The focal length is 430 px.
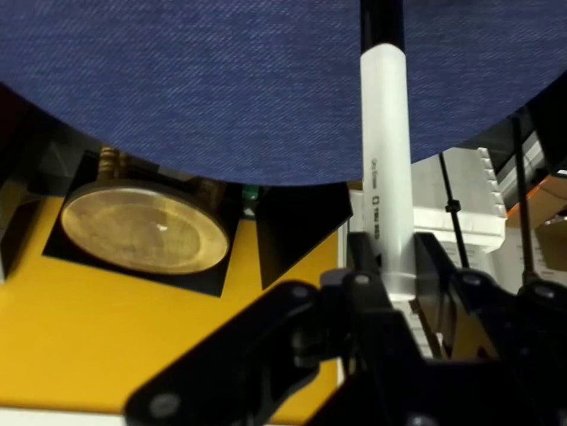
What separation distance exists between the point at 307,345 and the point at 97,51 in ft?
1.29

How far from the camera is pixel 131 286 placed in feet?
5.44

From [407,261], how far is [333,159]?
0.36 metres

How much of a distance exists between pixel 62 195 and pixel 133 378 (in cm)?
81.6

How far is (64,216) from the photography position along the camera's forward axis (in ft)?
3.09

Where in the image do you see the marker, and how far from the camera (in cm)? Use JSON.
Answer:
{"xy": [385, 135], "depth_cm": 17.3}

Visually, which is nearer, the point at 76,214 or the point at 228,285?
the point at 76,214

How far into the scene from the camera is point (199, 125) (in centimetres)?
48.6

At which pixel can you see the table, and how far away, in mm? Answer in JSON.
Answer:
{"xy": [196, 89], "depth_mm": 444}

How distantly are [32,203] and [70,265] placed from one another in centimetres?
31.3

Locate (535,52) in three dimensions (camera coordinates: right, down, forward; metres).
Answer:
(0.224, -0.143, 0.373)

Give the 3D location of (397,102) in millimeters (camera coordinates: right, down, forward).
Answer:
(48, -46, 178)

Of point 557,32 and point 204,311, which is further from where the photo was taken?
point 204,311

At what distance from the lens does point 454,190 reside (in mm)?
1345

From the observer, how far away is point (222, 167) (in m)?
0.54

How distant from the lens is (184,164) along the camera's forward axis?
0.54 m

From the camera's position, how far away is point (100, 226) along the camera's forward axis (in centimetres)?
98.1

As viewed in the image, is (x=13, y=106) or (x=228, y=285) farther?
(x=228, y=285)

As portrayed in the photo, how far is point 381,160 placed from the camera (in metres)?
0.17
